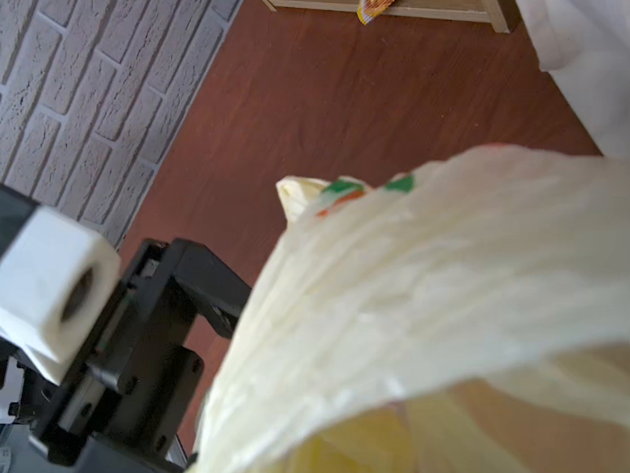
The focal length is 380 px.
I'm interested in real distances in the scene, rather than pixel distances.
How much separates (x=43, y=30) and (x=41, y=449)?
582mm

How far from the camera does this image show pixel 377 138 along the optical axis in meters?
0.378

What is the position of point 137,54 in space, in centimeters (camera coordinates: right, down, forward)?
(-29.4, -28.5, 59.2)

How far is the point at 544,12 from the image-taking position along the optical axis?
25.9cm

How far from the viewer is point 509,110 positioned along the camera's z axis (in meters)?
0.322

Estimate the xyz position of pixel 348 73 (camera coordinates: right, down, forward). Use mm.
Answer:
(28, -156, 424)

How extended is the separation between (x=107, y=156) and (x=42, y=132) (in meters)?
0.111

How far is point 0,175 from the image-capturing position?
0.513 meters

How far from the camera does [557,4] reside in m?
0.248

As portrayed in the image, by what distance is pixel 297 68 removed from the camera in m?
0.477

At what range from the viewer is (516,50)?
1.096ft

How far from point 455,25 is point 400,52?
0.147 feet

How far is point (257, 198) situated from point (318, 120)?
10.3 cm

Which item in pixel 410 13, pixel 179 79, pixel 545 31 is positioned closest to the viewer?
pixel 545 31

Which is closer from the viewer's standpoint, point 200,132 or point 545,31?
point 545,31

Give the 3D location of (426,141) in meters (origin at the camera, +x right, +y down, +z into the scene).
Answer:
(0.083, -0.071, 0.350)

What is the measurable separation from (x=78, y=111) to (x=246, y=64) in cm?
28.7

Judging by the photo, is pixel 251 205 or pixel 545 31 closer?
pixel 545 31

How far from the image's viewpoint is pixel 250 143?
48.9 centimetres

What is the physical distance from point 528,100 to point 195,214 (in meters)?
0.370

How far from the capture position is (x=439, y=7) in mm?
363

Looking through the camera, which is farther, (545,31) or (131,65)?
(131,65)

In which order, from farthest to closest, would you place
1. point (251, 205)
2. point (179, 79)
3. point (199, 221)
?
1. point (179, 79)
2. point (199, 221)
3. point (251, 205)
